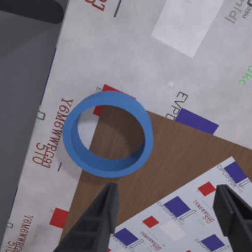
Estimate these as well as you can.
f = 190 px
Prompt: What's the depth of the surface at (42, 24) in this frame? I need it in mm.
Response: 875 millimeters

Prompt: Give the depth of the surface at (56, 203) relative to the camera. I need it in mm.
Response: 267 millimeters

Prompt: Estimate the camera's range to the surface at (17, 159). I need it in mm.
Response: 1173 millimeters

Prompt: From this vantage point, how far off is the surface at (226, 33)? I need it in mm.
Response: 169 millimeters

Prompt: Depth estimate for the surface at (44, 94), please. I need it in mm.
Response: 207 millimeters

